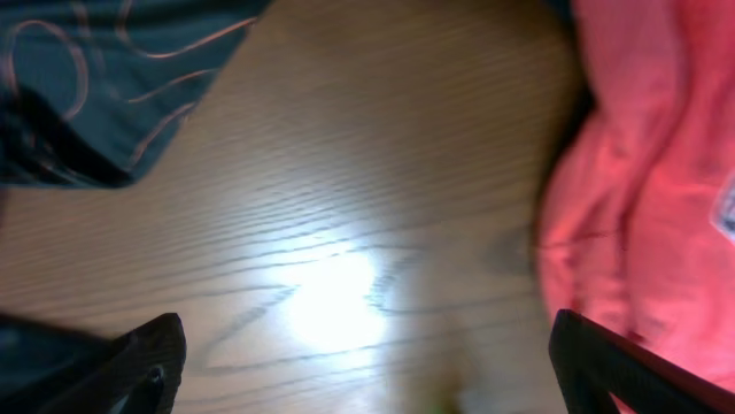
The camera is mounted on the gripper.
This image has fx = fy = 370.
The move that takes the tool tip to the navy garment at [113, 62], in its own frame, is 0.140 m left, 0.058 m up and 0.146 m forward.
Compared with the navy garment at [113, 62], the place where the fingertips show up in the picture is lower.
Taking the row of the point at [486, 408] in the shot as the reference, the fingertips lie above it.
